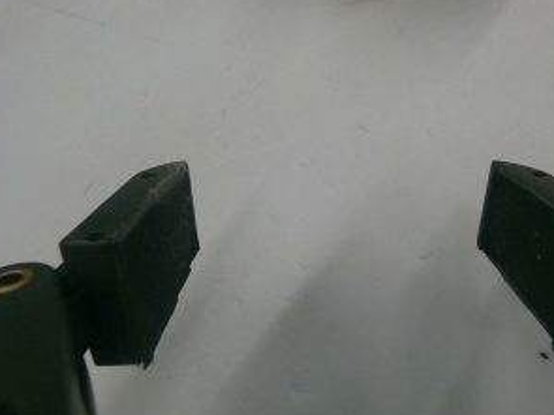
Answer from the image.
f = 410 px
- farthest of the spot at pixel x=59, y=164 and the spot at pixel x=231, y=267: The spot at pixel x=59, y=164.
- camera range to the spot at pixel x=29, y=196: 18.7 cm.
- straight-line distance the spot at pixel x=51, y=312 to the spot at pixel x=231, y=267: 7.3 cm.
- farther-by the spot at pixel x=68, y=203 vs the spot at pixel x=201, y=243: 3.1 cm.
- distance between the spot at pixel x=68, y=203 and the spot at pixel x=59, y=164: 2.7 cm.
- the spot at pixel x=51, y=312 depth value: 6.5 cm.
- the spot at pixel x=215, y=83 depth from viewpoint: 19.2 cm.
